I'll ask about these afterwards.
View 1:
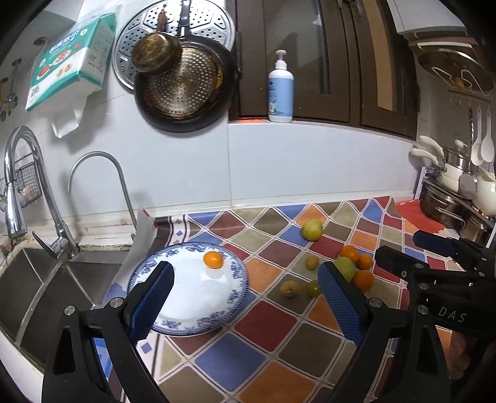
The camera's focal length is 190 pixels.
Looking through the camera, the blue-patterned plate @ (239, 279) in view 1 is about 305 mm away.
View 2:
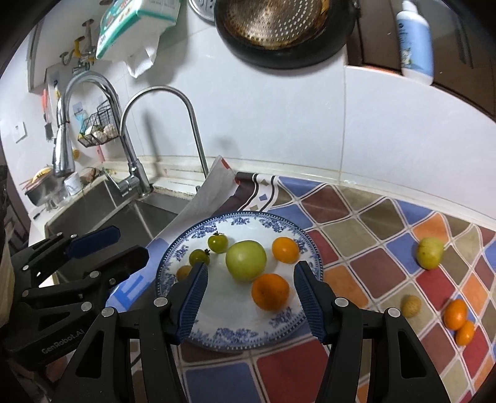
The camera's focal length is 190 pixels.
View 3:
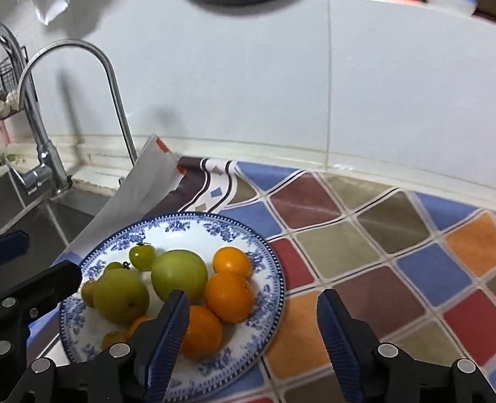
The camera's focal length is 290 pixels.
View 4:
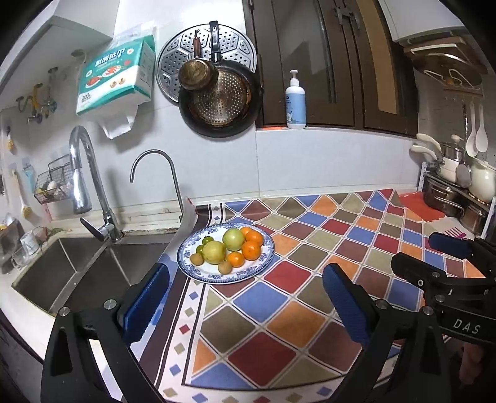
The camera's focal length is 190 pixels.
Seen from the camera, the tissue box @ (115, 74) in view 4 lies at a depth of 307 mm.
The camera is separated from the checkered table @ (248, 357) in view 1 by 191 mm.
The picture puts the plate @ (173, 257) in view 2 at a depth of 256 mm.
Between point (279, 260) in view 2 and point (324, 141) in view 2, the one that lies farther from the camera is point (324, 141) in view 2.
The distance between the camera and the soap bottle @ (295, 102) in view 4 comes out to 471 mm.
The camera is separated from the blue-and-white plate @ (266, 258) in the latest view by 374 mm.
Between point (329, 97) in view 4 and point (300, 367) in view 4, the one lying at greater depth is point (329, 97) in view 4.
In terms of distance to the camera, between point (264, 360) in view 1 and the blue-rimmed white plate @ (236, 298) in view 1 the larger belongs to the blue-rimmed white plate @ (236, 298) in view 1.
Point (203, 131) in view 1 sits 384 mm from the camera.
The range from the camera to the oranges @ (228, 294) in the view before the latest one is 202 mm.
